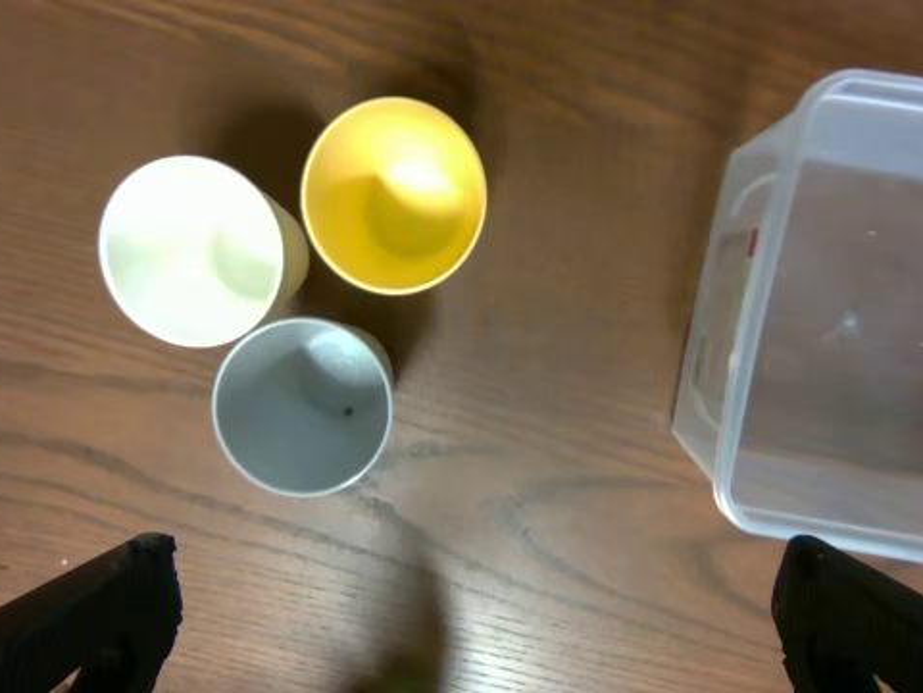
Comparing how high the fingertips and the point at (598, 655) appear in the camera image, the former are higher.
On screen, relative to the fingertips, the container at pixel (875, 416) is higher.
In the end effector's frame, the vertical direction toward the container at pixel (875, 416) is down.
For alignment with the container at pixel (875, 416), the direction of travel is right.
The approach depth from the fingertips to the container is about 22.3 centimeters.
